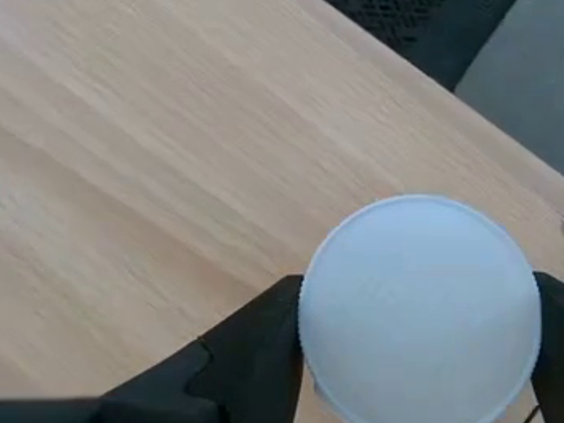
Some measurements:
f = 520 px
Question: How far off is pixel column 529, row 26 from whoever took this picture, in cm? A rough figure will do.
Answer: Approximately 113 centimeters

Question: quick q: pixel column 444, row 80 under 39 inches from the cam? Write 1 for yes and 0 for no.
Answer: 1

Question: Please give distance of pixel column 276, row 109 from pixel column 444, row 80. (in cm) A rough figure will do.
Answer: Approximately 46 centimeters

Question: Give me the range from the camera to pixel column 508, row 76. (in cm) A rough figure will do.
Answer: Approximately 113 centimeters

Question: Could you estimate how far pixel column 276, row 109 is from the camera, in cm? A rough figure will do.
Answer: Approximately 17 centimeters

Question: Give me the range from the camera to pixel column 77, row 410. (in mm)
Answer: Approximately 38 millimeters

